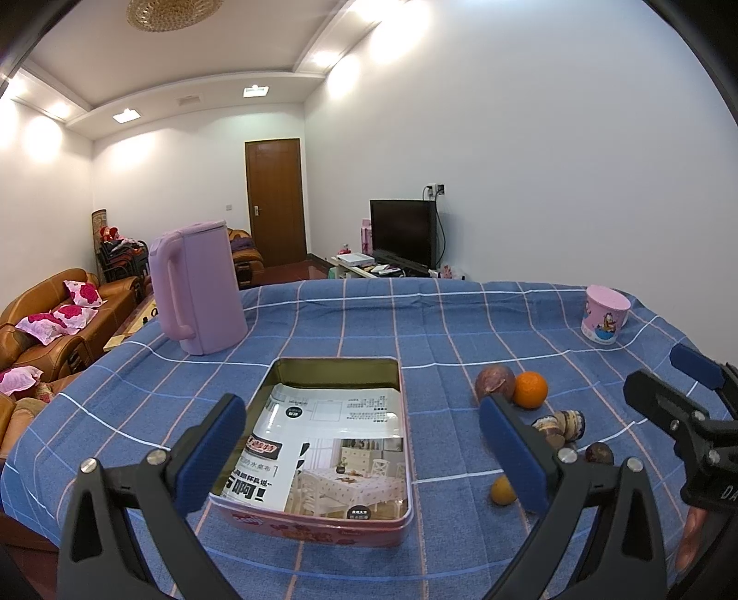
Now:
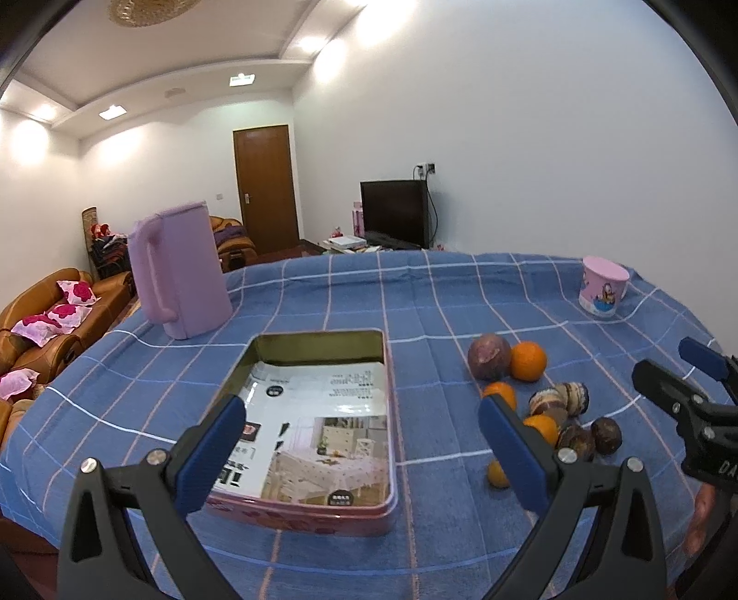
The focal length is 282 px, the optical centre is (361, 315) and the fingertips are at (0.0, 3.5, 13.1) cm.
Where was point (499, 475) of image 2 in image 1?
[502, 491]
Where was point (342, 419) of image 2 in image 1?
[359, 441]
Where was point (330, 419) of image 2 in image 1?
[348, 441]
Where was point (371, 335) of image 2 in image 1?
[386, 363]
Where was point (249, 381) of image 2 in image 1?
[269, 401]
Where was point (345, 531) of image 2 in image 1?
[363, 542]
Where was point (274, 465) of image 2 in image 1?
[296, 482]
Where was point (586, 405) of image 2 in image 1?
[582, 432]
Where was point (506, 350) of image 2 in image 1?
[511, 380]
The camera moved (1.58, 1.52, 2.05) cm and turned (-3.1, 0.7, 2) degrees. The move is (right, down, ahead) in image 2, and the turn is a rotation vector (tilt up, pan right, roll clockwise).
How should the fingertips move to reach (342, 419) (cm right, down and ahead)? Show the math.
Match in image 1: (359, 441)
Lens distortion: too large to triangulate
Estimated depth ≈ 24.5 cm
Right of the camera ≈ -1.8 cm
Down from the camera ≈ 9.5 cm
Offset = (right, down, depth) - fingertips = (-1.8, 9.5, 24.5) - (0.0, 3.5, 13.1) = (-1.8, 6.0, 11.4) cm
Is that point where the fingertips would close? no
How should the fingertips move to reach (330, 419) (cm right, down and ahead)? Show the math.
Match in image 1: (348, 441)
Lens distortion: small
Corrected for the turn = (348, 441) rotated by (3.1, -0.7, -2) degrees = (349, 424)
Disparity in x = 349 - 330 = 19 px
Pixels from centre = 349 - 361 = -12 px
Depth = (focal length × move right - pixels from centre × move ahead) / disparity = (282 × 1.58 - (-12) × 2.05) / 19 = (445.56 - (-24.6)) / 19 = 470.16 / 19 = 24.7 cm
Right of the camera ≈ -2.8 cm
Down from the camera ≈ 9.6 cm
Offset = (right, down, depth) - fingertips = (-2.8, 9.6, 24.7) - (0.0, 3.5, 13.1) = (-2.8, 6.1, 11.6) cm
Is that point where the fingertips would close? no
